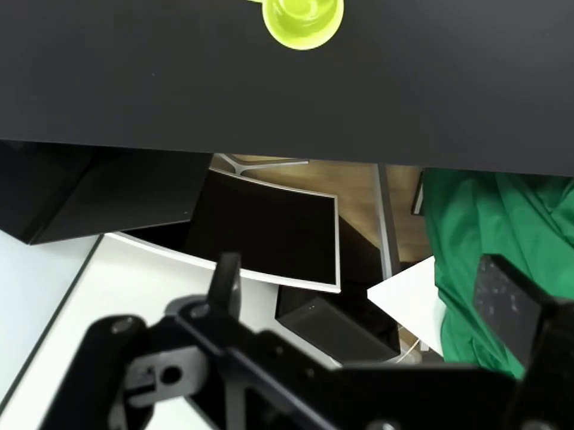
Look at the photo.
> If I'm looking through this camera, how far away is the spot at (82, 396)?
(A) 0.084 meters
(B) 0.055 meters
A
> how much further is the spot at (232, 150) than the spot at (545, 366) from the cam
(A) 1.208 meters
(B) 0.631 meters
B
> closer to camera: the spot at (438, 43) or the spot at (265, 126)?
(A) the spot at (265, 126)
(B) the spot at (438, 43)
B
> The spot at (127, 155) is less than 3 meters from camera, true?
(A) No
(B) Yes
B
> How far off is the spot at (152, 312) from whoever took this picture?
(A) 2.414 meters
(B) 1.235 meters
B
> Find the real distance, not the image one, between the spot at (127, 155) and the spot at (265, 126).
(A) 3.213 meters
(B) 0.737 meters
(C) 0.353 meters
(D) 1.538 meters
B
